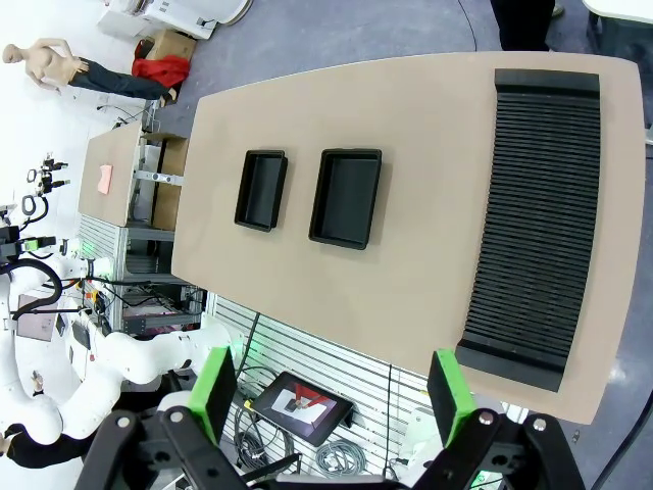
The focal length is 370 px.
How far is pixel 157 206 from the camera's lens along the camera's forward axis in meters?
2.256

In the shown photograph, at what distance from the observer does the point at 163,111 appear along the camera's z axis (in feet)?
9.938

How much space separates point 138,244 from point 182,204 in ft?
5.739

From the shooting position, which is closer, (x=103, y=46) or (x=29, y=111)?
(x=29, y=111)

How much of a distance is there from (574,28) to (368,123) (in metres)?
1.193

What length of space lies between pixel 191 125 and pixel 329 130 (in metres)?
2.355

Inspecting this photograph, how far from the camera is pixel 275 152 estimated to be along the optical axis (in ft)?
2.676

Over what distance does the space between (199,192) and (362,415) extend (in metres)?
0.774

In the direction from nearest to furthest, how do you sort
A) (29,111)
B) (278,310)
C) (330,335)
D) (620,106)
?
1. (620,106)
2. (330,335)
3. (278,310)
4. (29,111)

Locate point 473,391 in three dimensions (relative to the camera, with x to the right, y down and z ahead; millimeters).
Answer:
(243, 231, 561)

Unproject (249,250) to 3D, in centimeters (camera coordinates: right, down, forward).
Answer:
(-19.9, -1.0, 89.6)

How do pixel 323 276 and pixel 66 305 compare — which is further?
pixel 66 305

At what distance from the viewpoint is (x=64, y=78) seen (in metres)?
2.181

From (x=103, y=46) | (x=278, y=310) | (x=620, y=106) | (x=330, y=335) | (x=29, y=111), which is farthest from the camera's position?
(x=103, y=46)

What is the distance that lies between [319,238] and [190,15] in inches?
110.79

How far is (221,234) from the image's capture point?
96.8cm

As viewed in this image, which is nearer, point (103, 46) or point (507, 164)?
point (507, 164)

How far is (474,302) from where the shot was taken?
21.70 inches

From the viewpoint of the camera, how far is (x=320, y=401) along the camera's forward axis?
0.875 meters

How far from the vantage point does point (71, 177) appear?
2.790 m

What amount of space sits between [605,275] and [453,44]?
133.4 cm

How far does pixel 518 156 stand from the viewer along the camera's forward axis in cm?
51.1

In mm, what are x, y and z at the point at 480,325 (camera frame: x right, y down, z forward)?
(237, 112, 543)
